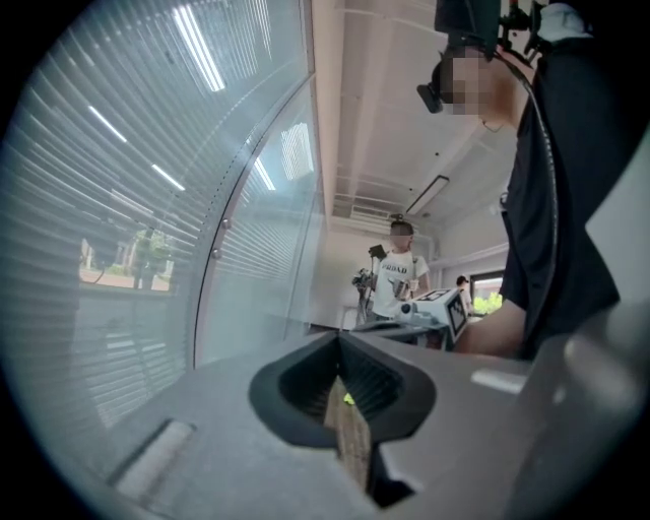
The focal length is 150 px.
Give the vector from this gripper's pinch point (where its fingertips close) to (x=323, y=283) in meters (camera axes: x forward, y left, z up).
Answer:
(3.355, 0.109, -0.556)

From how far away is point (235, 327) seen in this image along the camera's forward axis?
1.790 feet

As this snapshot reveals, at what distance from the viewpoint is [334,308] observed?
340.5 centimetres

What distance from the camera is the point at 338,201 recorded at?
12.632 ft

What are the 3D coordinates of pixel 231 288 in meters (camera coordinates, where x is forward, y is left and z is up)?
(0.506, 0.357, -0.117)

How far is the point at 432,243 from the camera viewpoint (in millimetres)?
3624

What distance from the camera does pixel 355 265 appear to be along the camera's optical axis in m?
3.571

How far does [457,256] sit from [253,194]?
13.349ft

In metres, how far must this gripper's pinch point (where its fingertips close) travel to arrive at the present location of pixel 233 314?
0.592

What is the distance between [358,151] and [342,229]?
5.766 ft

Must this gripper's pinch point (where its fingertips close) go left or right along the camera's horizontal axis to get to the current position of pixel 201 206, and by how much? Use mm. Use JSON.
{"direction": "left", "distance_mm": 339}

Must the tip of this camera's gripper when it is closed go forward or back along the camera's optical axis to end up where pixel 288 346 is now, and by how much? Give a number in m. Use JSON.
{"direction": "back", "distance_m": 0.035}

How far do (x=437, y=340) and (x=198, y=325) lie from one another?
1.790ft

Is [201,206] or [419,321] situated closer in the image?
[419,321]

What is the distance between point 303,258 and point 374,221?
265.2 centimetres

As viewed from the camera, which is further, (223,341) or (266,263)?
(266,263)

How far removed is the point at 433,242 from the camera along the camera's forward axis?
11.895 ft

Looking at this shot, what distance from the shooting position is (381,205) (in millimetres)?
3735

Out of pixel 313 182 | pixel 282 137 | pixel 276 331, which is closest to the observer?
pixel 282 137

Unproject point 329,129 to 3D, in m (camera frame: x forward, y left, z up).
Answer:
(1.462, -0.019, 1.465)

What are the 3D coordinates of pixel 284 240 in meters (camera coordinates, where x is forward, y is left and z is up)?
(1.021, 0.293, 0.116)

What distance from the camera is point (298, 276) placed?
1.551 meters

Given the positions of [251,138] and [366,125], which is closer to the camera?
[251,138]

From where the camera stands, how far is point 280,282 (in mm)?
1067

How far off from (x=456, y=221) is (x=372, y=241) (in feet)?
7.261

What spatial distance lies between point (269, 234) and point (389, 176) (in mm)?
2952

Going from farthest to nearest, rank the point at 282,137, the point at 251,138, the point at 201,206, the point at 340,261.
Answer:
the point at 340,261 → the point at 282,137 → the point at 251,138 → the point at 201,206
